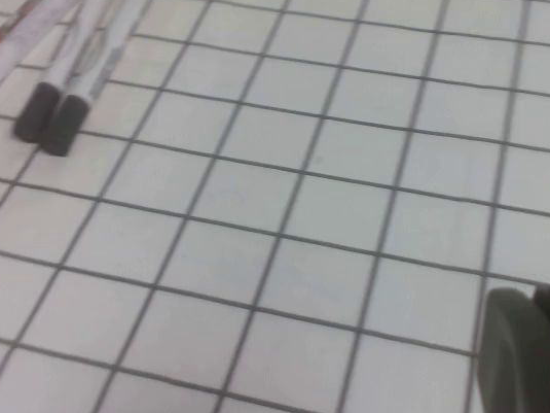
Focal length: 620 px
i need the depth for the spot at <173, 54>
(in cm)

36.8cm.

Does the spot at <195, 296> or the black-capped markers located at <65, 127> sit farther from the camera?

The black-capped markers located at <65, 127>.

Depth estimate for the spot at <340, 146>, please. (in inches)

12.6in.

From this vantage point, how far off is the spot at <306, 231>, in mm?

291mm.

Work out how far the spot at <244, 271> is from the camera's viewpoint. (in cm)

28.0cm.

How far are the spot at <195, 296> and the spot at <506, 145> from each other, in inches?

6.7in.

